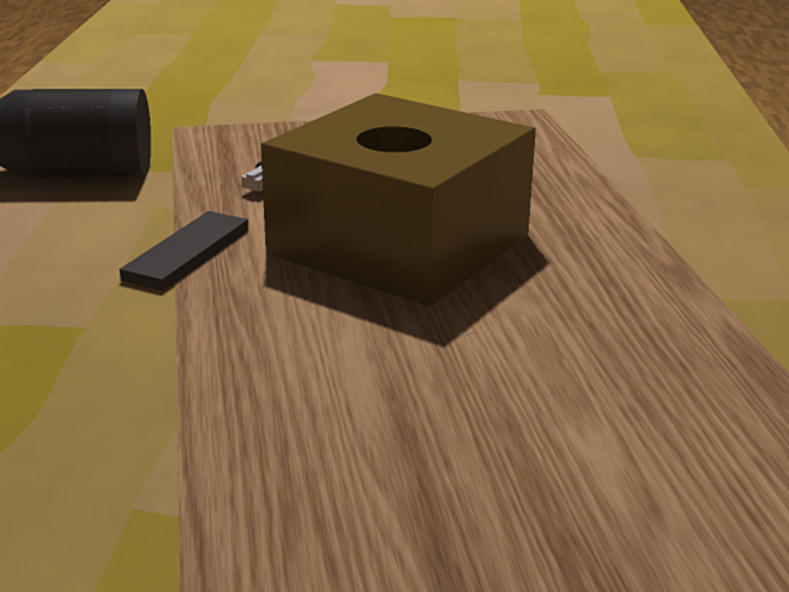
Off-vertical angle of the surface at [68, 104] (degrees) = 60
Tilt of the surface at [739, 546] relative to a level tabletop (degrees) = 0
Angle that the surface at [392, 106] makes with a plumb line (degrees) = 90
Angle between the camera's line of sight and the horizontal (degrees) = 28
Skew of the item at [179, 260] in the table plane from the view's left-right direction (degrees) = 65
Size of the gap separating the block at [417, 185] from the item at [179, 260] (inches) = 1
